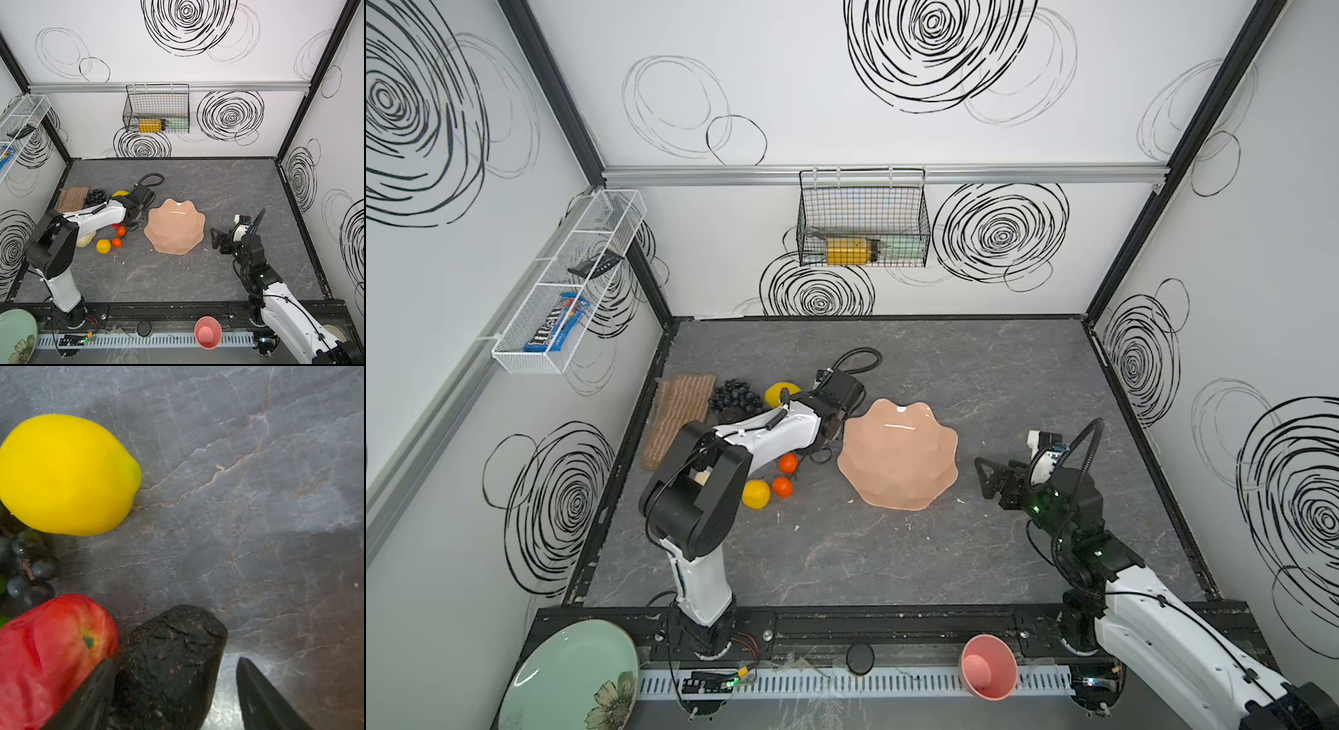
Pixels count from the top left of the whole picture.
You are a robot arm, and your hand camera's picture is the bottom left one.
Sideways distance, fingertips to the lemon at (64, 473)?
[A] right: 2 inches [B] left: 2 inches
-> [B] left: 2 inches
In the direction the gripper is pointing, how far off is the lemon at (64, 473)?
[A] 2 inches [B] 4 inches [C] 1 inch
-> [A] 2 inches
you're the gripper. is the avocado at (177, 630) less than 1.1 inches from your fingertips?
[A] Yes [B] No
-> [A] Yes
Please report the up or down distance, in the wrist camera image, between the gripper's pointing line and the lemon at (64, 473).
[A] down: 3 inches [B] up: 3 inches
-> [B] up: 3 inches
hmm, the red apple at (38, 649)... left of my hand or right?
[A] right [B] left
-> [B] left
